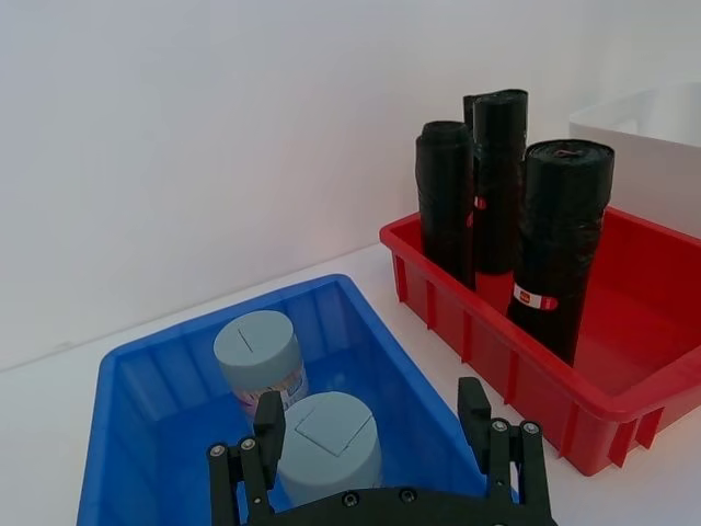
which of the red bin at column 624, row 363 and the point at column 532, row 466 does the camera see from farther away
Reply in plain English. -> Probably the red bin at column 624, row 363.
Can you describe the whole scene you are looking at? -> I see a blue bin holding tubs with pale lids, next to a red bin with black rolls standing upright in it. The bins are on a white surface against a plain white wall, and part of a white box shows at the right. My black gripper is at the bottom of the view.
Estimate depth: the point at column 420, row 304. A rough figure will do. Reply in plain English. -> About 37 centimetres.
Give me the depth of the point at column 472, row 328. A rough figure will do. Reply in plain English. -> Depth: 30 centimetres.
Going by depth from the camera, is the point at column 388, row 107 the nearer one relative to the point at column 73, row 448? Answer yes or no. -> no
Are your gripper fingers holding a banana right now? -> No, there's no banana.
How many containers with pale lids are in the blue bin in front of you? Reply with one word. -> Two
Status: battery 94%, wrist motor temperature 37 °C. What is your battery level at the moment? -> My battery level is 94%.
